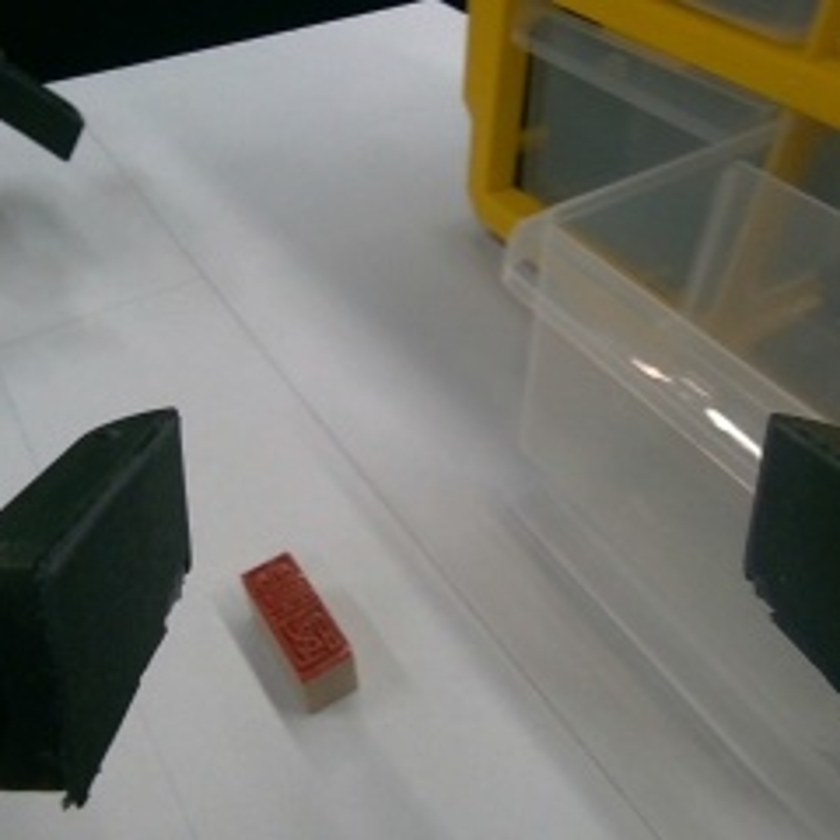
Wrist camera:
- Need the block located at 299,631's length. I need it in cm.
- About 4.1 centimeters.
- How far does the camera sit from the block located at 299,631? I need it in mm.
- About 192 millimeters.
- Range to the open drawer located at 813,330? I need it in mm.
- About 202 millimeters.
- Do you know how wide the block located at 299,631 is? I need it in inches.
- About 0.6 inches.
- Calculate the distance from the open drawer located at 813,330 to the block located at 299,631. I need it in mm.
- About 156 millimeters.
